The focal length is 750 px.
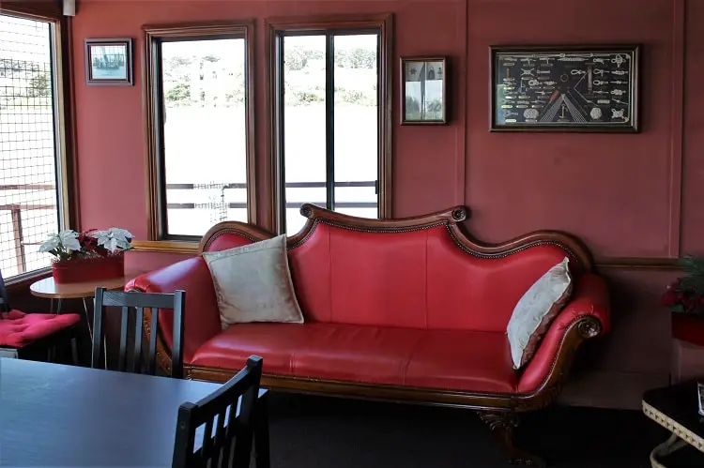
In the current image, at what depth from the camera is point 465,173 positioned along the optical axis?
4.02 metres

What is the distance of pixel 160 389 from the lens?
7.36ft

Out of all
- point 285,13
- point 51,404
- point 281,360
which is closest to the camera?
point 51,404

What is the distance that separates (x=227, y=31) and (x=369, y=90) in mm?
899

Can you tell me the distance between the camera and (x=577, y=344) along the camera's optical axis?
3133mm

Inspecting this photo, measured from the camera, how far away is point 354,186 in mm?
4301

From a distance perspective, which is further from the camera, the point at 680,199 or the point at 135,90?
the point at 135,90

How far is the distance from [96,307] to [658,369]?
282 centimetres

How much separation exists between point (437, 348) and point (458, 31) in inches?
65.9

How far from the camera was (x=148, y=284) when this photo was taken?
143 inches

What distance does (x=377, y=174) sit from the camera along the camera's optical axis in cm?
418

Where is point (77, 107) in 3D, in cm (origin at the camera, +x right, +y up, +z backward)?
(-171, 79, -466)

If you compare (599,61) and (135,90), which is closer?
(599,61)

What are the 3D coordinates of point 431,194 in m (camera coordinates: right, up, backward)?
(0.43, 0.21, -4.08)

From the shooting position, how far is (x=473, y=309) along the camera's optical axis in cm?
388

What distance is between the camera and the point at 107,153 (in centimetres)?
466

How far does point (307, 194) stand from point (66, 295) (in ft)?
4.70

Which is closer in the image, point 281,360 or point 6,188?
point 281,360

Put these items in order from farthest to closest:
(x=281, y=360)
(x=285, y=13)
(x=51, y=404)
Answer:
(x=285, y=13)
(x=281, y=360)
(x=51, y=404)

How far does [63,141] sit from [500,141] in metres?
2.65

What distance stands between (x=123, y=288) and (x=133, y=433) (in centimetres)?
230

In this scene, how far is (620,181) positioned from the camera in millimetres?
3844

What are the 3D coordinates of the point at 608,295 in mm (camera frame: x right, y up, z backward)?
(1211, -292, -3533)
